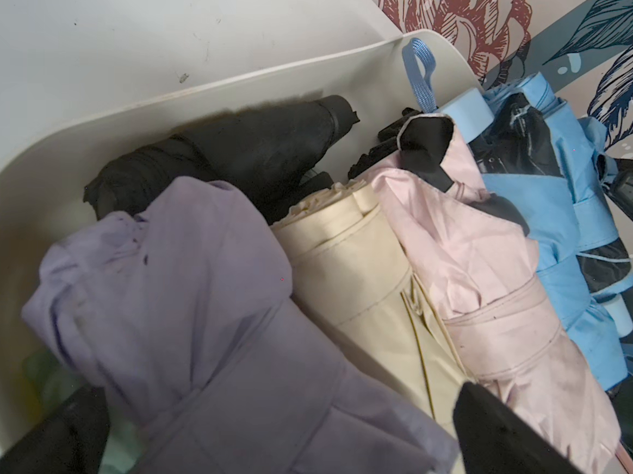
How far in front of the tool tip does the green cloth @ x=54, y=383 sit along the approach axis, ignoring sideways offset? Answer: About 1.7 centimeters along the axis.
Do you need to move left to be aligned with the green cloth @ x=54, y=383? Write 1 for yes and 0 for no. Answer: 1
